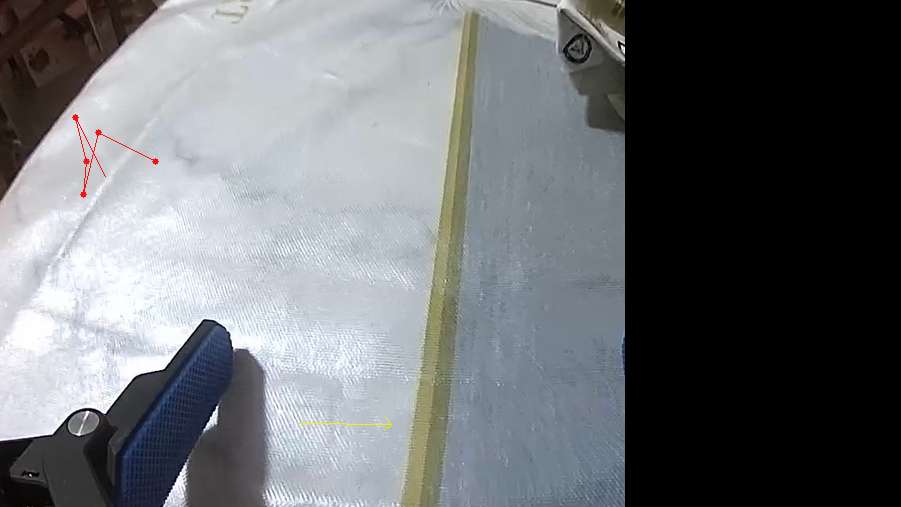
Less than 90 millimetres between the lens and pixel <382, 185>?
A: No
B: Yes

A

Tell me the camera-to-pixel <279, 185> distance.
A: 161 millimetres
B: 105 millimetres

A

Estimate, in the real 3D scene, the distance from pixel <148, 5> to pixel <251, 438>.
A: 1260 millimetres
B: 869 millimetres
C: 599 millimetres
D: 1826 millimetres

D

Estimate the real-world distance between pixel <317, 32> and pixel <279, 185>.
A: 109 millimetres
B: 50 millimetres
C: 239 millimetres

A

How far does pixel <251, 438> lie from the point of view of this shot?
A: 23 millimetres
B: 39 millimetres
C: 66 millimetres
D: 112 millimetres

D

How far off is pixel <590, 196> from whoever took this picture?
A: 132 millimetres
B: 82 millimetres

A

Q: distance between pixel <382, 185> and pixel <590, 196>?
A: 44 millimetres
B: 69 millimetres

B

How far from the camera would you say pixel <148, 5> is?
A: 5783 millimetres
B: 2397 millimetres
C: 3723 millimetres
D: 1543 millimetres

D

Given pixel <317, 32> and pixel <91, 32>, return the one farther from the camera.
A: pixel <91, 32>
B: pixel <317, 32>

A

